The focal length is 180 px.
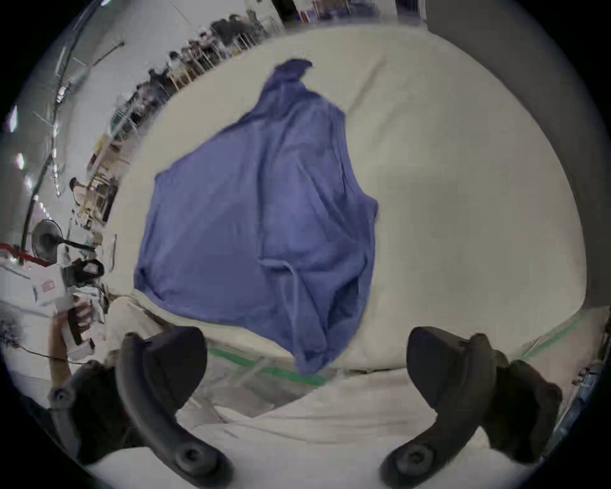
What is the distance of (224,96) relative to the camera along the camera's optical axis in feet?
1.521

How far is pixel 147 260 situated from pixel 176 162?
0.300 m

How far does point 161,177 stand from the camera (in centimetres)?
43.7

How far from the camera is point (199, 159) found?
0.380 m

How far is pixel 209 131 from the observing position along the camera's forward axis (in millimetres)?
408

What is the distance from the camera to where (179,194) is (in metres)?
0.372

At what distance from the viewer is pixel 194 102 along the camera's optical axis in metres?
0.572

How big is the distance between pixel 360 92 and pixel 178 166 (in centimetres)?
51.1

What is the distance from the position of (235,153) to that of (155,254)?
1.043ft

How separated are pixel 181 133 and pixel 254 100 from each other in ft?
1.133

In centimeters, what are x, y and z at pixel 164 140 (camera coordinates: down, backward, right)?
(-46.2, -55.2, -62.7)

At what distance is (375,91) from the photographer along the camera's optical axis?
0.904 ft

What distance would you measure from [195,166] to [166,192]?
4.84 inches

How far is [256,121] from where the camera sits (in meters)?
0.350

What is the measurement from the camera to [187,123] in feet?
1.644

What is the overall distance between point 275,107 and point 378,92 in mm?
239

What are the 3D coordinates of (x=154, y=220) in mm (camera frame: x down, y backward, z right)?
(-67, -384, -415)

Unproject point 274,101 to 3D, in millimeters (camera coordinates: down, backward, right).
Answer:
(-349, -348, -76)
